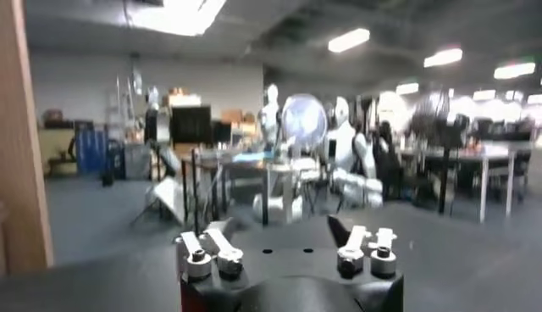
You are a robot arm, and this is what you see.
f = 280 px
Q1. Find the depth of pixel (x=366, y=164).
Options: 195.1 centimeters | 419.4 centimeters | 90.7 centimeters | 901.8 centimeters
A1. 195.1 centimeters

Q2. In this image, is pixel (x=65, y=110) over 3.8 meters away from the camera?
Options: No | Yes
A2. Yes

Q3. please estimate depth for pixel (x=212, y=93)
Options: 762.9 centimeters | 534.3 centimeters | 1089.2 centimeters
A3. 762.9 centimeters

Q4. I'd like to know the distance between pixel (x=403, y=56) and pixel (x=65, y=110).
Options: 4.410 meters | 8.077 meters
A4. 8.077 meters

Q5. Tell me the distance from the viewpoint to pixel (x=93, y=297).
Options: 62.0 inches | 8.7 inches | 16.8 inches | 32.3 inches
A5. 16.8 inches

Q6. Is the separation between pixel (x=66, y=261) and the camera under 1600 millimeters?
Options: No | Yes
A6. No

